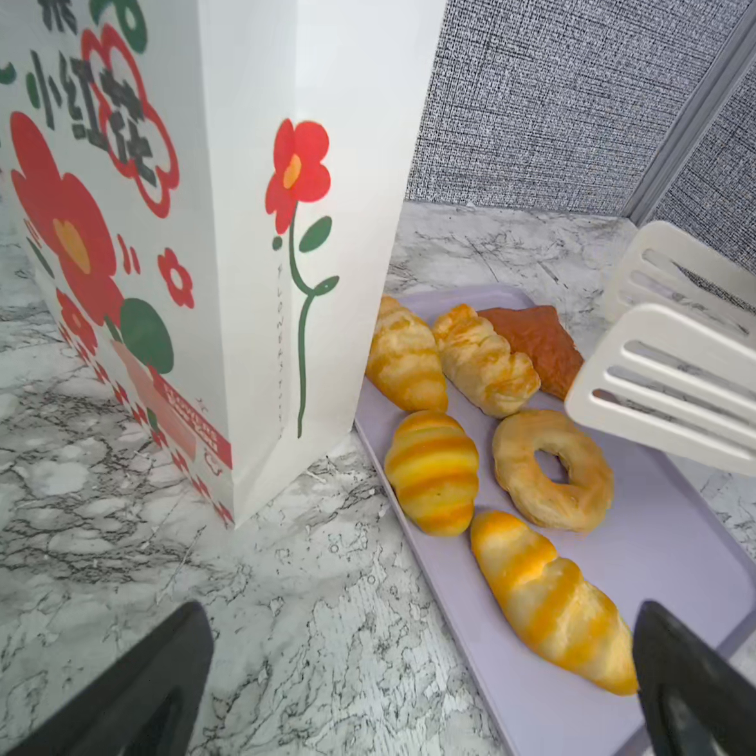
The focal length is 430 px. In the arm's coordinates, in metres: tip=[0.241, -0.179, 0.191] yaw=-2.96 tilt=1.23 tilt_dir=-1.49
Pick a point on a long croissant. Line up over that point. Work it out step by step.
Long croissant: pixel (563, 617)
Going straight down, the gripper lands at: (315, 736)
Error right in the picture ≈ 0.139 m
Error up in the picture ≈ 0.052 m
Picture right, in the arm's axes = (cos(yaw), sin(yaw)) = (cos(-2.96), sin(-2.96)) = (-0.984, -0.181)
Picture up, in the arm's axes = (-sin(yaw), cos(yaw)) = (0.181, -0.984)
Move = error right × picture right + error up × picture up = 0.139 × (-0.984, -0.181) + 0.052 × (0.181, -0.984) = (-0.127, -0.076) m
New position = tip + move = (0.241, -0.179) + (-0.127, -0.076) = (0.114, -0.255) m
Length of the move = √((-0.127)² + (-0.076)²) = 0.148 m
Lined up to begin with (within 0.02 m)? 0.148 ≥ 0.02, so no
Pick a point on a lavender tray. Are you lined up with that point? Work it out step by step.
Lavender tray: pixel (663, 553)
Going straight down, the gripper lands at: (315, 736)
Error right in the picture ≈ 0.264 m
Error up in the picture ≈ 0.114 m
Picture right, in the arm's axes = (cos(yaw), sin(yaw)) = (cos(-2.96), sin(-2.96)) = (-0.984, -0.181)
Picture up, in the arm's axes = (-sin(yaw), cos(yaw)) = (0.181, -0.984)
Move = error right × picture right + error up × picture up = 0.264 × (-0.984, -0.181) + 0.114 × (0.181, -0.984) = (-0.239, -0.160) m
New position = tip + move = (0.241, -0.179) + (-0.239, -0.160) = (0.002, -0.339) m
Length of the move = √((-0.239)² + (-0.160)²) = 0.288 m
Lined up (within 0.02 m)? 0.288 ≥ 0.02, so no
